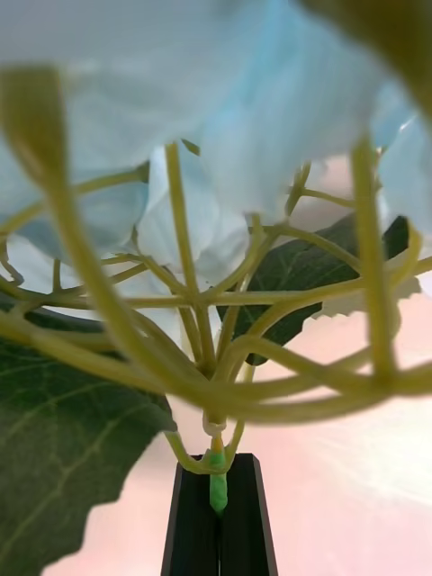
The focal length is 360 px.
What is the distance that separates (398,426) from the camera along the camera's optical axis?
14.1cm

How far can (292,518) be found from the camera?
0.502 ft

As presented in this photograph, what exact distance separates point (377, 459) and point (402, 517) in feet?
0.098

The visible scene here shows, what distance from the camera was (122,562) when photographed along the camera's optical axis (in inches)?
6.48

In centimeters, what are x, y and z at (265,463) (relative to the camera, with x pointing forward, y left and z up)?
(14.9, -2.3, -7.4)

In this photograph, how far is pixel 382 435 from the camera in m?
0.142

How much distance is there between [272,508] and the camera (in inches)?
6.02

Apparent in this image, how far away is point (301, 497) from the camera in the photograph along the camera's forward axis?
0.494 ft

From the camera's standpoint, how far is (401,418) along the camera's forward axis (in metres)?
0.140

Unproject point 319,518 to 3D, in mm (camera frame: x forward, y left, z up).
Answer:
(152, -47, -100)

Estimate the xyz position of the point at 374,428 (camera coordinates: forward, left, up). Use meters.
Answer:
(0.142, -0.066, -0.057)

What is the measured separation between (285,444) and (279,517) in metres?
0.036

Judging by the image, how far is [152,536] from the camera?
6.32 inches

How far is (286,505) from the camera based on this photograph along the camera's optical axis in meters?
0.152

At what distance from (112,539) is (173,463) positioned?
5.2 cm

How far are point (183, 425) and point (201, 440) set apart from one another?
0.033ft
